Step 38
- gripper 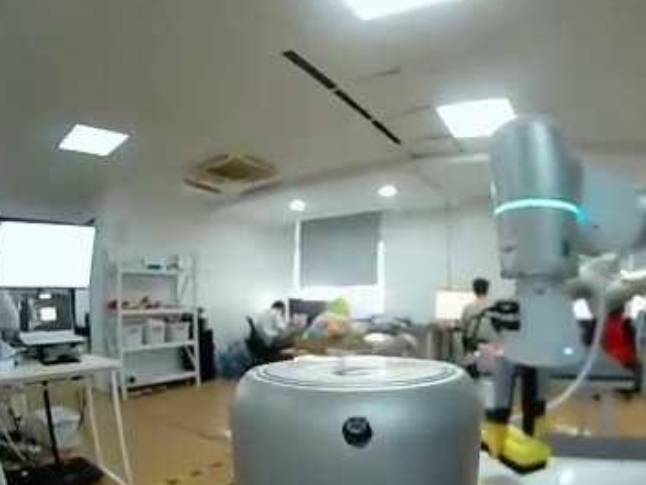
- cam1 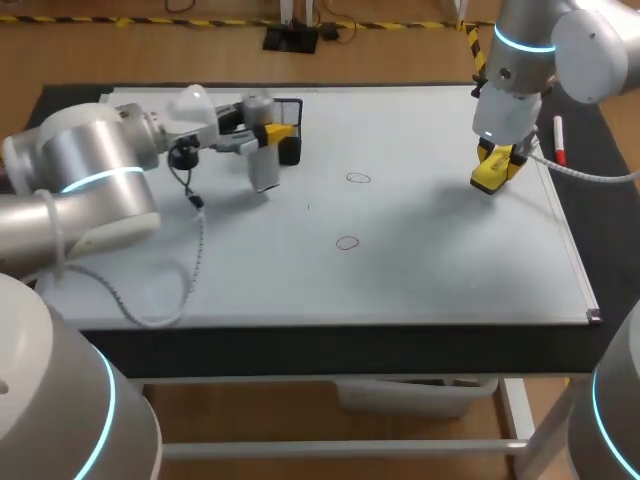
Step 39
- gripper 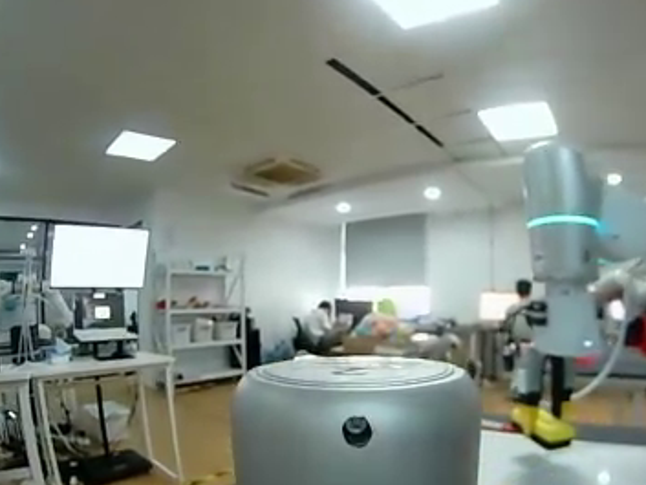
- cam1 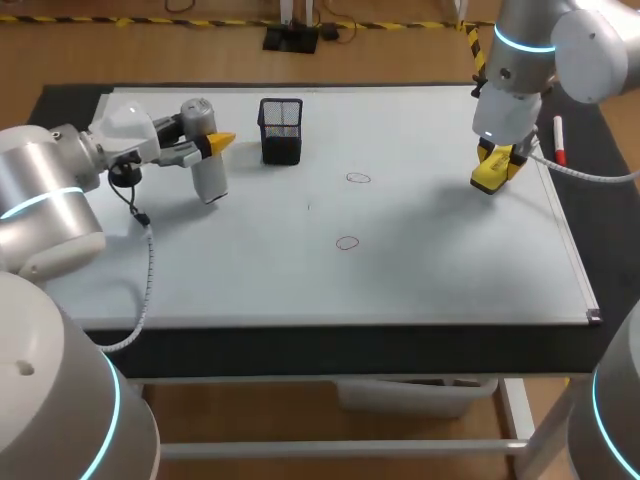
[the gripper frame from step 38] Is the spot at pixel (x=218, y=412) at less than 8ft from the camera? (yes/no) No.
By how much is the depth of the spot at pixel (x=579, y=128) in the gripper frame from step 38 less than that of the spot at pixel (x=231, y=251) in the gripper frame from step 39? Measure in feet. 8.4ft.
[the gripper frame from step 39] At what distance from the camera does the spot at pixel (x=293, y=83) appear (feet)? 9.1ft.
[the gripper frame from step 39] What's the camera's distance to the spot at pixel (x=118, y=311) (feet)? 6.9ft.
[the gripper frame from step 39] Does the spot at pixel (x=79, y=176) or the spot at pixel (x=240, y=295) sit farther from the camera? The spot at pixel (x=240, y=295).
